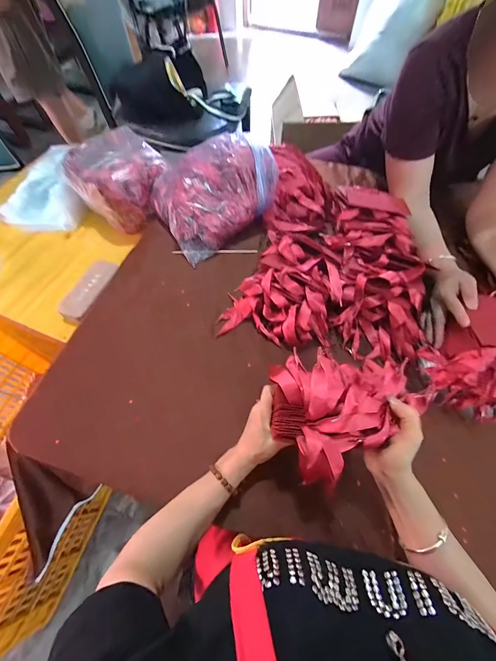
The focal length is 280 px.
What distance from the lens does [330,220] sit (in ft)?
2.358

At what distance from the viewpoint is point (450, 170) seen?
0.736 m

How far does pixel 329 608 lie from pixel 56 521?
599 mm

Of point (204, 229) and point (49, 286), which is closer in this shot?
point (204, 229)

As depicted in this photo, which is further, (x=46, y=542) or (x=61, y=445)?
(x=46, y=542)

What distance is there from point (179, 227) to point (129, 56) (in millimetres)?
1159

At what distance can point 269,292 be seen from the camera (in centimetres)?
50.9

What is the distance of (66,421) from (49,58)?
5.112ft

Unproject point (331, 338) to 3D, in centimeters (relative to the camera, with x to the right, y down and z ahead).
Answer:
(16.6, 1.6, 55.9)

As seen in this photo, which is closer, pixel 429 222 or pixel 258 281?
pixel 258 281

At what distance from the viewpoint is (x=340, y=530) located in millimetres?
403

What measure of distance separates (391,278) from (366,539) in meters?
0.407

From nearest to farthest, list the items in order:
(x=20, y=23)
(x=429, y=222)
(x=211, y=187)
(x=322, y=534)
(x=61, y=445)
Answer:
(x=322, y=534)
(x=61, y=445)
(x=211, y=187)
(x=429, y=222)
(x=20, y=23)

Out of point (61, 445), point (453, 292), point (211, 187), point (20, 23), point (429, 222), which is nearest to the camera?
point (61, 445)

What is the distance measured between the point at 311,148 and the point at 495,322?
107.4 cm

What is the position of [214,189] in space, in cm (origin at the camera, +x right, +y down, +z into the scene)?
(-7.3, -30.8, 60.9)

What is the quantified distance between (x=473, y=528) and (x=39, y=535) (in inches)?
29.81

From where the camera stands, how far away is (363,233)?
0.610 m

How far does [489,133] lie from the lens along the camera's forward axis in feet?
2.121

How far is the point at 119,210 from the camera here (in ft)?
2.262

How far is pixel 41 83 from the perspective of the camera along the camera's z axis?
3.972 ft

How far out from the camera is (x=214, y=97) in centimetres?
117.6

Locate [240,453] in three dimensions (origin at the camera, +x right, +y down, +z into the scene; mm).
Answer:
(-11, 172, 391)
